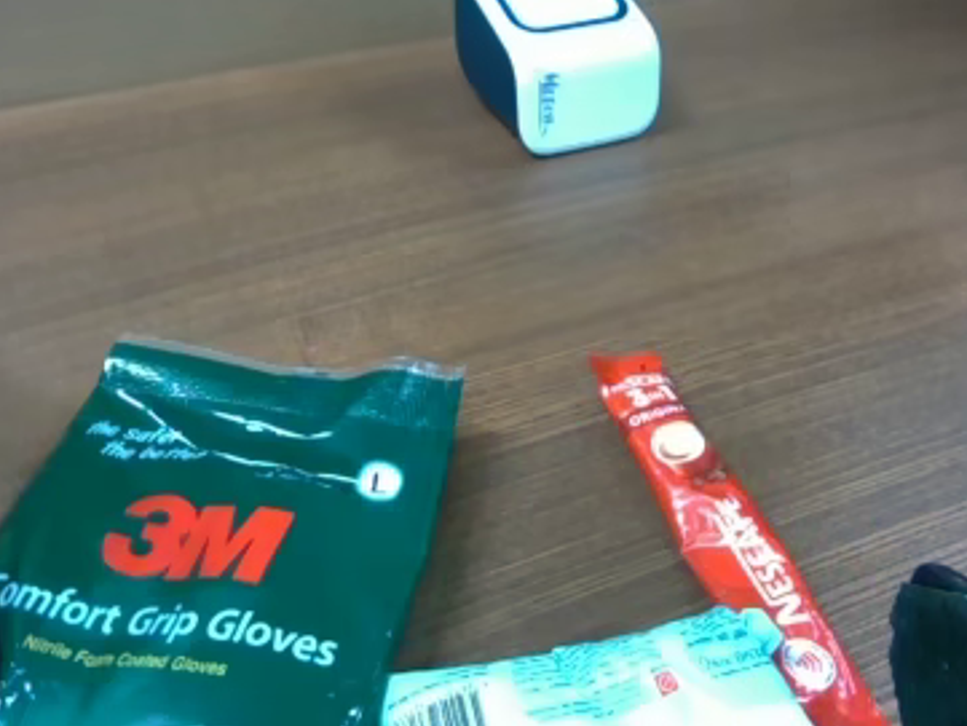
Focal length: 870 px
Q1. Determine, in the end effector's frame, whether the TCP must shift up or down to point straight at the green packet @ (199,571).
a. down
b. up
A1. a. down

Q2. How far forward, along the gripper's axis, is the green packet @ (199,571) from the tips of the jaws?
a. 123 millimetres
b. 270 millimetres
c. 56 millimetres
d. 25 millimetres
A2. a. 123 millimetres

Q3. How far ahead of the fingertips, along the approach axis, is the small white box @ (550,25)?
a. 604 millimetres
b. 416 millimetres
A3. b. 416 millimetres

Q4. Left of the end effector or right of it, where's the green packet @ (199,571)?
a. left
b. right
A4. a. left

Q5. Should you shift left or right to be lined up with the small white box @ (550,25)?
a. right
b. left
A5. a. right

